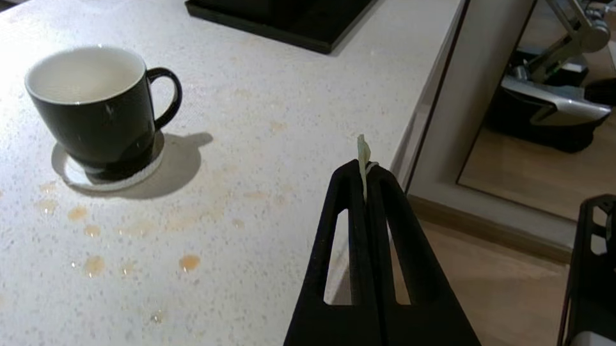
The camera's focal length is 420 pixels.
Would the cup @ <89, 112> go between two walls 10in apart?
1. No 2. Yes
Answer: 2
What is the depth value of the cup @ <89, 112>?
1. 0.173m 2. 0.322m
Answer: 2
